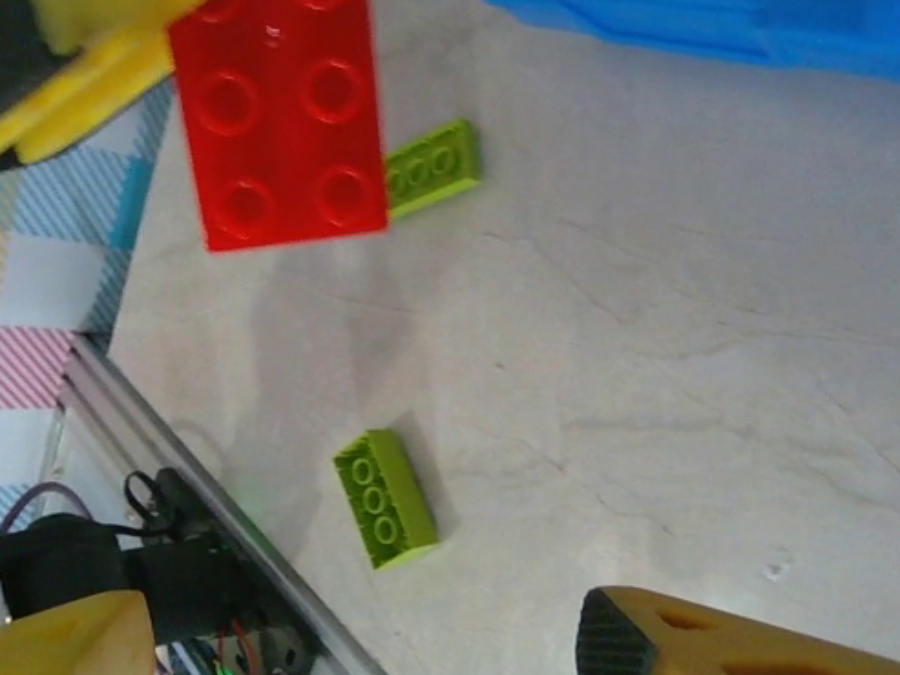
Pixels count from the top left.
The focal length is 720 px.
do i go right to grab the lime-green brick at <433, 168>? yes
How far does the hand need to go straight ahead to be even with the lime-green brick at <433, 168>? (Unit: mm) approximately 292 mm
